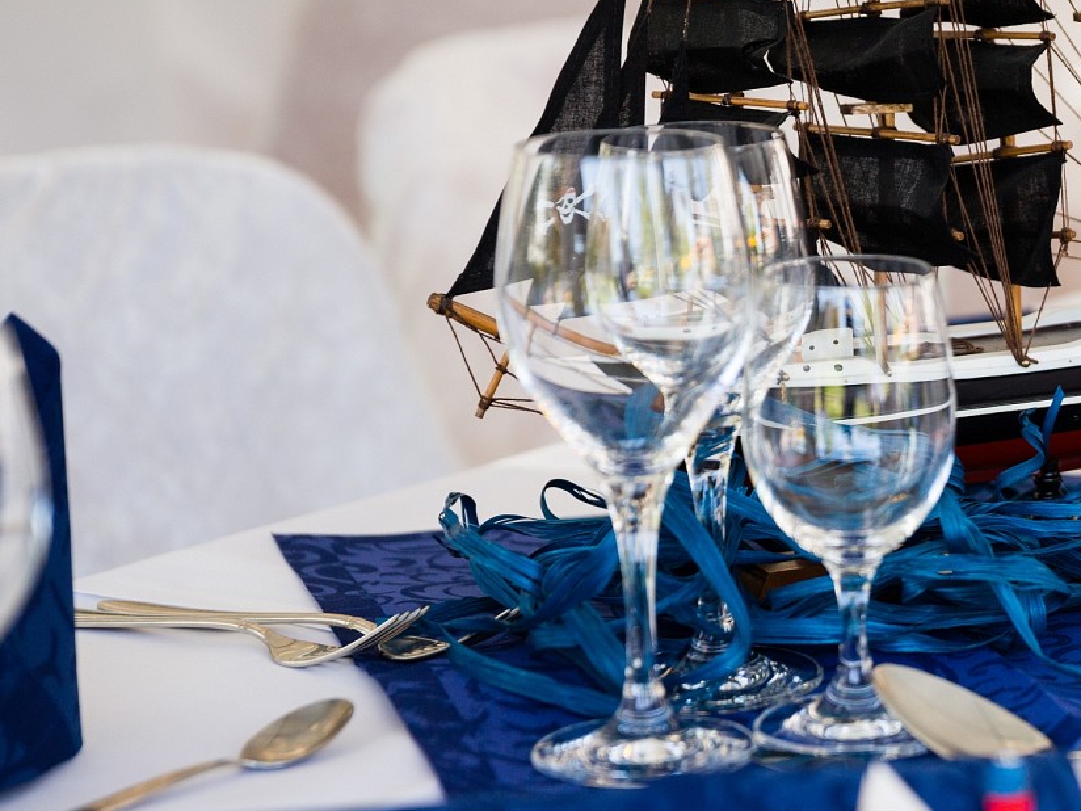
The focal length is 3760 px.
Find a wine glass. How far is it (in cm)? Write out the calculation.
Position in the image: (625, 378)
Opposite edges: (621, 133), (644, 780)
Span in the image = √((644 − 621)² + (780 − 133)²) = 647 px
Physical span ≈ 21.0 cm
Distance from the camera = focal length × physical span / span in the image = 3760 × 21.0 / 647 = 122.0 cm
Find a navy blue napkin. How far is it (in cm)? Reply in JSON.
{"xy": [1026, 683], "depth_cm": 131.7}
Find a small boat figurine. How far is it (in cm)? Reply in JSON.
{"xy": [946, 71], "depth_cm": 142.0}
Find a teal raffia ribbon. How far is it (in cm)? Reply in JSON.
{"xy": [960, 572], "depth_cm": 134.6}
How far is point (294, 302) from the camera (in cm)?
189.9
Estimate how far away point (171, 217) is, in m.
1.889
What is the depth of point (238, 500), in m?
1.891
